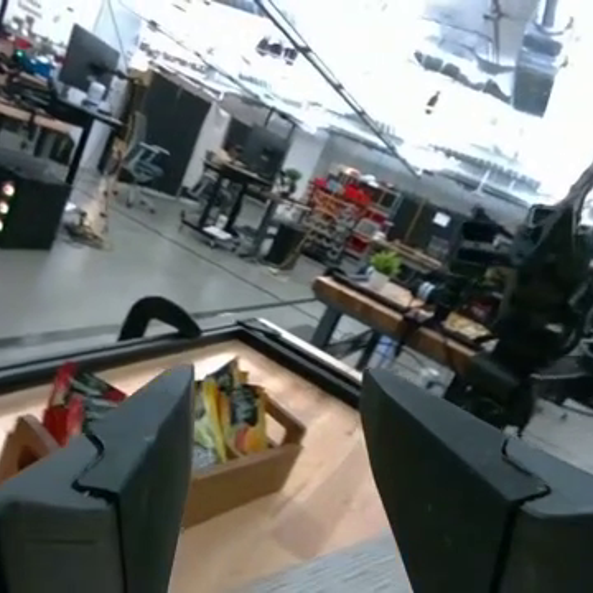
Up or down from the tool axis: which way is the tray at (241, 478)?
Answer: down
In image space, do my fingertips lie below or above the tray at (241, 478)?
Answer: above
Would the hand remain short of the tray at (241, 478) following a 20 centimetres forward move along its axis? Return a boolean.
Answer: true
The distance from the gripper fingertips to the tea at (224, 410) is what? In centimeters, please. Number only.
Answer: 32.5
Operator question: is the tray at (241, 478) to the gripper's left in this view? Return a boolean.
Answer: true
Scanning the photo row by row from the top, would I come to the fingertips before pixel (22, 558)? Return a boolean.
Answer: true
